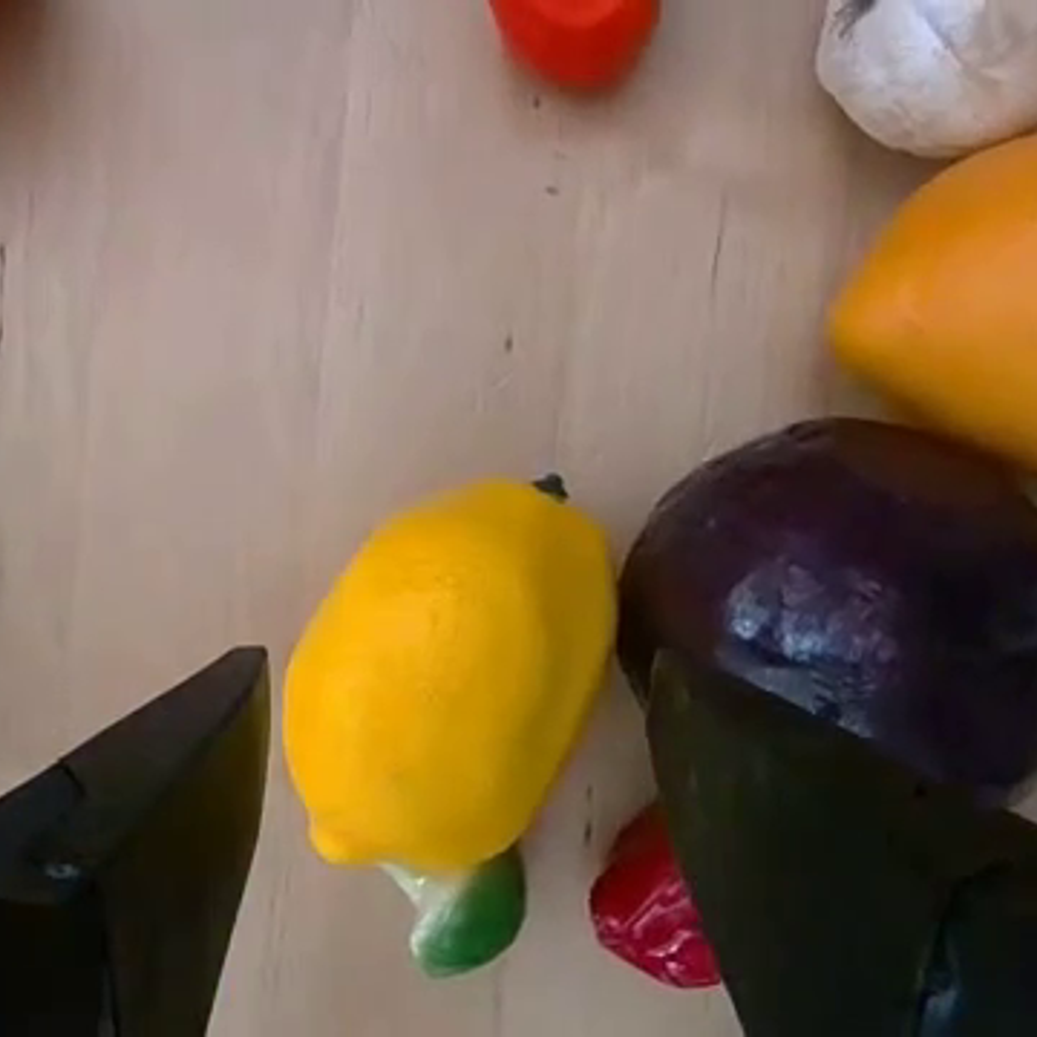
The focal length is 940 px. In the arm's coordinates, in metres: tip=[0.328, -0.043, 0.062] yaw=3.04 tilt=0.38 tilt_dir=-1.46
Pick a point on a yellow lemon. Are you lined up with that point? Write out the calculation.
Yellow lemon: at (445, 678)
Spot straight below the gripper: (468, 663)
Error right in the picture: about -0.003 m
Error up in the picture: about -0.002 m
Picture right, in the arm's axes = (cos(yaw), sin(yaw)) = (cos(3.04), sin(3.04)) = (-0.995, 0.101)
Picture up, in the arm's axes = (-sin(yaw), cos(yaw)) = (-0.101, -0.995)
Move = error right * picture right + error up * picture up = -0.003 * (-0.995, 0.101) + (-0.002) * (-0.101, -0.995) = (0.003, 0.002) m
Target = tip + move = (0.328, -0.043) + (0.003, 0.002) = (0.331, -0.041) m
Distance to move = sqrt(0.003^2 + 0.002^2) = 0.004 m
Lined up (within 0.02 m)? 0.004 < 0.02, so yes
